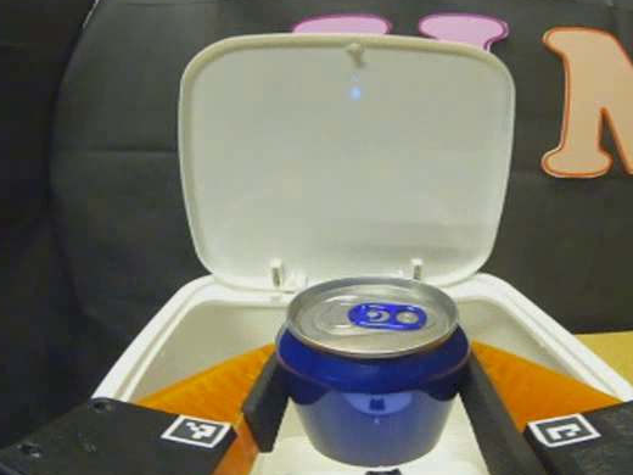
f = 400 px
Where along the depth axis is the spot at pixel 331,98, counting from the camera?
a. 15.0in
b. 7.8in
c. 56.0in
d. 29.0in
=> b
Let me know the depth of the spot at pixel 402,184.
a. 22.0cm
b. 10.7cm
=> a
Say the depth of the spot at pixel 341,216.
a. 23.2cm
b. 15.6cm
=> a
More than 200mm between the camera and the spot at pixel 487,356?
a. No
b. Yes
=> a
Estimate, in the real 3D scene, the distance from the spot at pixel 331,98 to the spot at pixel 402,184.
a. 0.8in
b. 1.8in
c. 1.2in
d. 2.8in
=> d
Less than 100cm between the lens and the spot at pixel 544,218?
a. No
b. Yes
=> b
